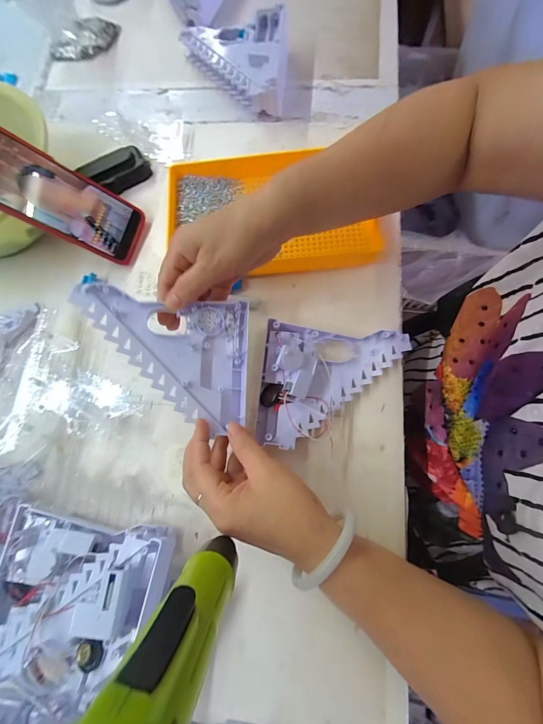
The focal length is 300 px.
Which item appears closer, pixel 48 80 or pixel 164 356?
pixel 164 356

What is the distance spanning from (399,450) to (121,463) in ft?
1.00

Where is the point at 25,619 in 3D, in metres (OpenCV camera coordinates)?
(-0.220, 0.231, 0.267)

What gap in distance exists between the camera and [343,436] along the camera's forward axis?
32.5 centimetres

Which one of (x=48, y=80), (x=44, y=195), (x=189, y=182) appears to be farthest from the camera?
(x=48, y=80)

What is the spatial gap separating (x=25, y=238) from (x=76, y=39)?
1.137ft

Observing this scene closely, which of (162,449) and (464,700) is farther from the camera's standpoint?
(162,449)

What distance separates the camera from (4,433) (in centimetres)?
28.5

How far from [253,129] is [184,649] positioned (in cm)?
54.2

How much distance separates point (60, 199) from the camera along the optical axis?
0.34 metres

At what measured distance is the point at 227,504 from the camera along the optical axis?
0.23 m

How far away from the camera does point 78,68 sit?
0.47 meters

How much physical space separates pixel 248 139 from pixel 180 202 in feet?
0.49

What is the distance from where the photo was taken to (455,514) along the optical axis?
0.34 m

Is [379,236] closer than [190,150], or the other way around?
[379,236]

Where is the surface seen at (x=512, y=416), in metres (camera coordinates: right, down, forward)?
(0.187, 0.042, 0.233)

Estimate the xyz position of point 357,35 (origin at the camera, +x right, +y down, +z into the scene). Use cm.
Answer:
(13.4, -50.6, 46.4)

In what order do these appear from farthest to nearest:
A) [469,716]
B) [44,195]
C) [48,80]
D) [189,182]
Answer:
1. [48,80]
2. [189,182]
3. [44,195]
4. [469,716]

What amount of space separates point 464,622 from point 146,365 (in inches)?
13.13

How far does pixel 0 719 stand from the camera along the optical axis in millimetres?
266

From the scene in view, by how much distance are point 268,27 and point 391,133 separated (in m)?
0.34

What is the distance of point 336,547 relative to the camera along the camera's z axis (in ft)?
0.72

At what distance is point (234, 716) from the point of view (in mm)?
273
